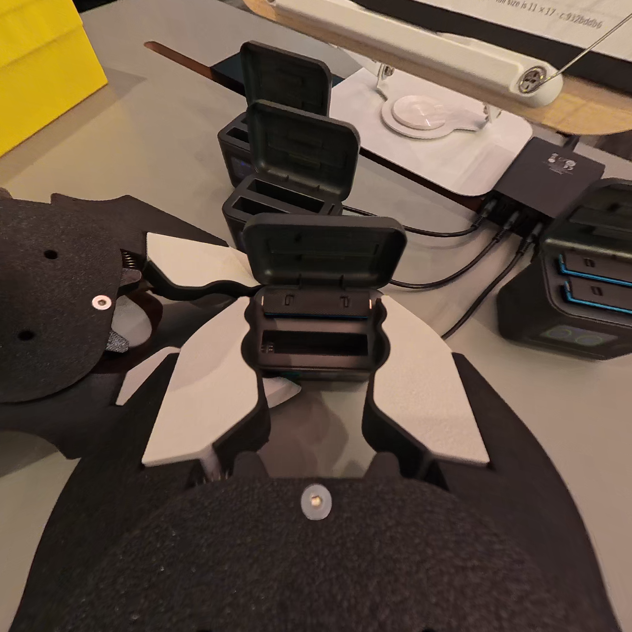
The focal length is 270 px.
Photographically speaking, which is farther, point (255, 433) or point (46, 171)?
point (46, 171)

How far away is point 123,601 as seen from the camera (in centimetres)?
3.9

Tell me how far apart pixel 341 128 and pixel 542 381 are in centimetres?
21.0

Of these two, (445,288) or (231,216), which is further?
(445,288)

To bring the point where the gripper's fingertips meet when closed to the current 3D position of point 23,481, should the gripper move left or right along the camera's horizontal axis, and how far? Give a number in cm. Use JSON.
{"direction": "left", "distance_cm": 16.7}

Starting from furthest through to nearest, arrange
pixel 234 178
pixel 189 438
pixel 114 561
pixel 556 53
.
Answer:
1. pixel 234 178
2. pixel 556 53
3. pixel 189 438
4. pixel 114 561

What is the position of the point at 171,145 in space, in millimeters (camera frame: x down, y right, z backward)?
(-180, -153, -281)

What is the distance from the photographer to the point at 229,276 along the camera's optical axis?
0.467ft

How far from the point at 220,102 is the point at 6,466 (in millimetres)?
386

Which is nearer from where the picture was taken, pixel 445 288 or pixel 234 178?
pixel 445 288

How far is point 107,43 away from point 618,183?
1.962 feet

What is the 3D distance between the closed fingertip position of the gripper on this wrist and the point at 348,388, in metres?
0.069

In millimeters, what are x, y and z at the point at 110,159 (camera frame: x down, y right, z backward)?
(-159, -209, -270)

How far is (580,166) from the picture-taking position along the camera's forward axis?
0.785 ft

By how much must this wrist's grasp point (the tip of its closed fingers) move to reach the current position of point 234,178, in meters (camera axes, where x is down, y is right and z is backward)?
(-0.114, -0.073, -0.092)

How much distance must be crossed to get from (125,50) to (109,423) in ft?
1.712

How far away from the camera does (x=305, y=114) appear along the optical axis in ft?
0.513

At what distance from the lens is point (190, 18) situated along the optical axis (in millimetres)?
414

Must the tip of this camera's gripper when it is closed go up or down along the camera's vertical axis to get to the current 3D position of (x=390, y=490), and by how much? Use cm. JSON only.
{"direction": "down", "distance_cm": 4.2}

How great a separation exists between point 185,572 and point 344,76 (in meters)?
0.475

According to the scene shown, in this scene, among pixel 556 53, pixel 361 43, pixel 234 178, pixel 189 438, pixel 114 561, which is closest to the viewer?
pixel 114 561

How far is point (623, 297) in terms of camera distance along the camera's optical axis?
0.482ft

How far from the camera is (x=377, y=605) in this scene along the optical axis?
38 millimetres

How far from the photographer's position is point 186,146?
0.282 m

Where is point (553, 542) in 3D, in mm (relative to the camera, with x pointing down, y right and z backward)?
(41, 42, -47)

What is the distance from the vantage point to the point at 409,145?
28.4 centimetres

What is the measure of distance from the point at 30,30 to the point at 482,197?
0.456m
